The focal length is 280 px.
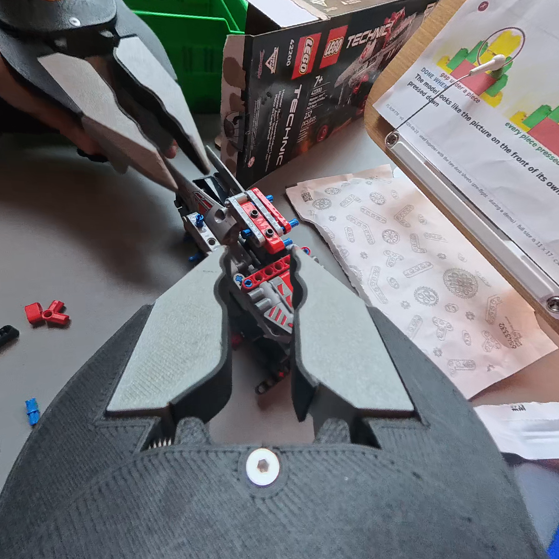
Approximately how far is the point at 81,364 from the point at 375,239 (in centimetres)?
27.9

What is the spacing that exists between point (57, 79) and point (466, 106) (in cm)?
31.2

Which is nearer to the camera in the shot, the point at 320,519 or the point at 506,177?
the point at 320,519

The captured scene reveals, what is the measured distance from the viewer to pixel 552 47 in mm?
222

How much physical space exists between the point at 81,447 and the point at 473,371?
0.279 meters

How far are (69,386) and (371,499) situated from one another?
6.9 centimetres

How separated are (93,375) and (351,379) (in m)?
0.065

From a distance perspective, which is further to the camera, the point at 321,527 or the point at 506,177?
the point at 506,177

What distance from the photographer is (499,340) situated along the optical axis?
260 millimetres

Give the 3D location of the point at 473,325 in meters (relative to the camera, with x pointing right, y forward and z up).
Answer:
(0.170, 0.260, -0.041)

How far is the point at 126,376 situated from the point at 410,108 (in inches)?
12.99

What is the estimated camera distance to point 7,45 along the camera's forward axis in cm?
14.4

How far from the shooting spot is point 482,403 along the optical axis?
24.6 centimetres

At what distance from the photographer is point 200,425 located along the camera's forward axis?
59mm

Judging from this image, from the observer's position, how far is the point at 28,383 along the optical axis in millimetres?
174

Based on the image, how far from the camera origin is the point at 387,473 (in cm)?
5.1

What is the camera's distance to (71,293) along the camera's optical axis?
208 millimetres

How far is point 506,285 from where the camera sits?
274 millimetres

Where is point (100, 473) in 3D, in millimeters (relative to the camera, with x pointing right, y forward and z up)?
(-34, 50, -36)

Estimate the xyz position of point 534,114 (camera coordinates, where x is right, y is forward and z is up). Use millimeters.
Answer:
(197, 230, 129)
